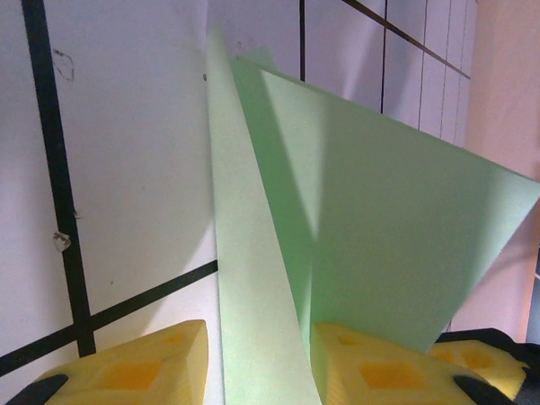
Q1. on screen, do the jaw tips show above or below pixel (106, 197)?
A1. below

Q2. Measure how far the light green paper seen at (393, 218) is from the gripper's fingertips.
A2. 0.047 meters

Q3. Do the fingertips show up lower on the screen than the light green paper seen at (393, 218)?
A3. yes

